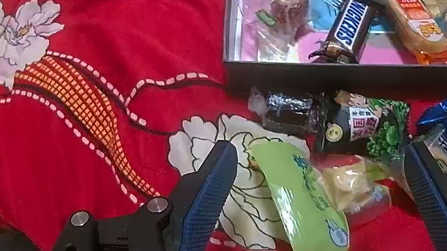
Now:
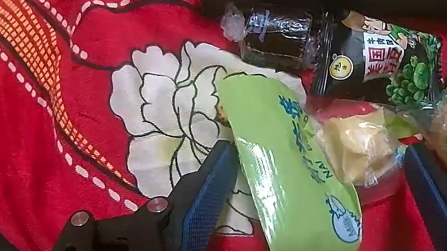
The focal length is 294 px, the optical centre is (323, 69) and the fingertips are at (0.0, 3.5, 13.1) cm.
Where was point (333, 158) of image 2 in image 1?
[329, 195]
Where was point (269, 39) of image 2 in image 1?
[283, 114]
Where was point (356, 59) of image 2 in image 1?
[344, 126]
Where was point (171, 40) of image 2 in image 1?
[210, 113]
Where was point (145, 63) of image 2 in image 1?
[192, 129]
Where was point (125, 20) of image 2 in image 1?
[174, 97]
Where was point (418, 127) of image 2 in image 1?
[390, 172]
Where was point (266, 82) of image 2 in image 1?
[283, 145]
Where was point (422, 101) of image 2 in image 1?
[393, 153]
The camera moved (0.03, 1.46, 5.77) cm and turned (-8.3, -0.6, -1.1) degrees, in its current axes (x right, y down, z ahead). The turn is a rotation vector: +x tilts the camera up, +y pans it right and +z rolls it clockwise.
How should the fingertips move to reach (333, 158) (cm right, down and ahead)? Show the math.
Match in image 1: (329, 195)
Lens distortion: too large to triangulate
Depth ≈ 10.7 cm
Right of the camera ≈ 0.4 cm
Down from the camera ≈ 3.4 cm
Offset = (right, down, depth) - fingertips = (0.4, 3.4, 10.7) - (0.0, 3.5, 13.1) = (0.4, -0.1, -2.4) cm
Between the fingers? yes
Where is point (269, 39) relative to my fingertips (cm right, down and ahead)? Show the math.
Match in image 1: (283, 114)
Lens distortion: small
Corrected for the turn = (283, 114) rotated by (8.3, 0.6, 1.1) degrees = (286, 70)
Shift in y = 70 - 39 = 31 px
Pixels from centre = 70 - 69 = 1 px
Depth = (focal length · move down - pixels from centre · move ahead) / shift = (294 · 1.46 - 1 · 5.77) / 31 = (429.24 - 5.77) / 31 = 423.47 / 31 = 13.7 cm
Right of the camera = (x - centre x) · depth / focal length = (269 - 323) · 13.7 / 294 = -2.5 cm
Down from the camera = (y - centre y) · depth / focal length = (39 - 69) · 13.7 / 294 = -1.4 cm
Offset = (right, down, depth) - fingertips = (-2.5, -1.4, 13.7) - (0.0, 3.5, 13.1) = (-2.5, -4.9, 0.6) cm
Between the fingers? no
